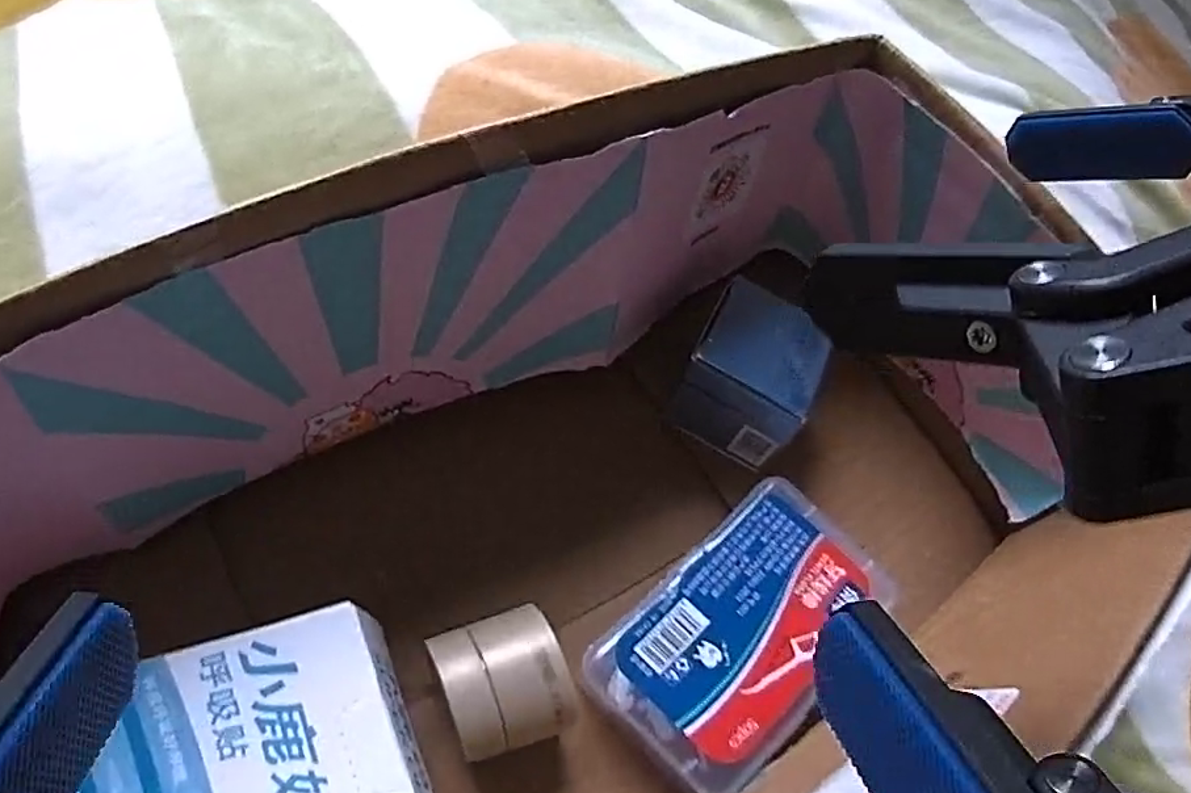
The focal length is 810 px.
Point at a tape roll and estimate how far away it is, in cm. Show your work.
Location: (502, 670)
Edge pixels: (447, 703), (565, 660)
Size in pixels = √((565 - 447)² + (703 - 660)²) = 126 px
Physical size ≈ 2.9 cm
Distance from the camera = focal length × physical size / size in pixels = 810 × 2.9 / 126 = 18.6 cm
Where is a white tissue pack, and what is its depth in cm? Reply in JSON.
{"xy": [261, 788], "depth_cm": 15.1}
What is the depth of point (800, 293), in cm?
27.1
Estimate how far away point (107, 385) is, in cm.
15.9
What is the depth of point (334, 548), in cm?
21.5
